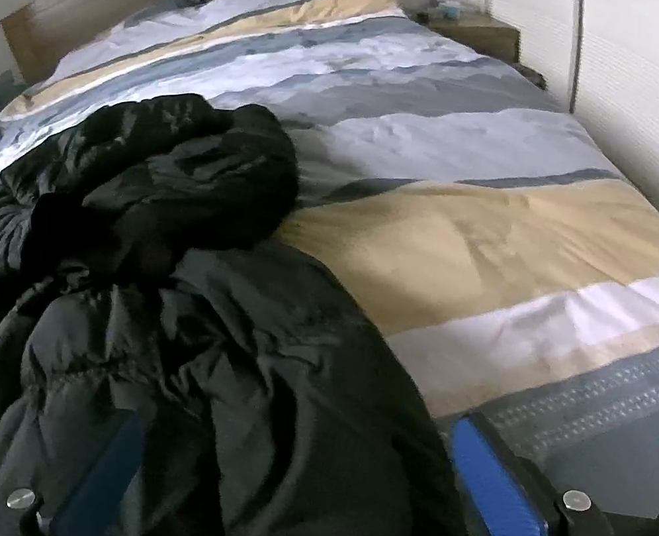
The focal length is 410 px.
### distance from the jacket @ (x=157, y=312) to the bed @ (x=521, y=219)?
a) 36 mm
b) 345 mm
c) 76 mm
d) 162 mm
b)

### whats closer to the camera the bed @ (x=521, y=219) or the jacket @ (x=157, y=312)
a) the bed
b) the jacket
b)

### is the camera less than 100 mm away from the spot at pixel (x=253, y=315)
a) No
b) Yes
a)

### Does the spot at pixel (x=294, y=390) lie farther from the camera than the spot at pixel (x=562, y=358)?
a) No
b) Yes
a)

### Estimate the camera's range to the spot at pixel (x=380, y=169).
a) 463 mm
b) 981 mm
a)

